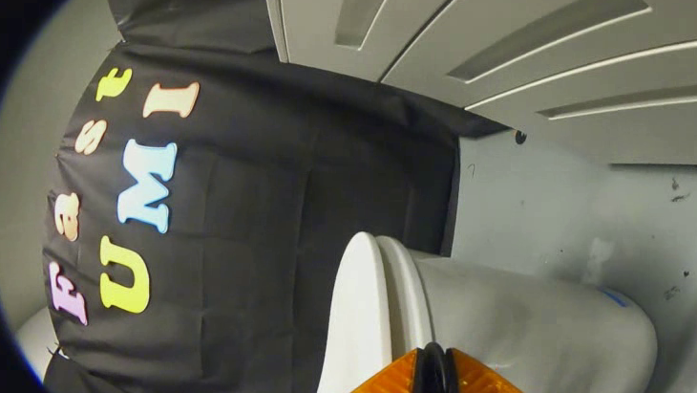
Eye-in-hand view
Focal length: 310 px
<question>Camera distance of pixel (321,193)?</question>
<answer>112.3 cm</answer>
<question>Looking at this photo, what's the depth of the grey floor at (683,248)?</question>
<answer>25.5 cm</answer>
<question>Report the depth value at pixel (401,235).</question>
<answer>110.5 cm</answer>
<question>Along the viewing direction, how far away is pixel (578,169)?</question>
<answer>51.4 cm</answer>
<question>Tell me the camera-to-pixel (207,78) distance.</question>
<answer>114.7 cm</answer>
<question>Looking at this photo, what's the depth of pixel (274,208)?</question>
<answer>110.8 cm</answer>
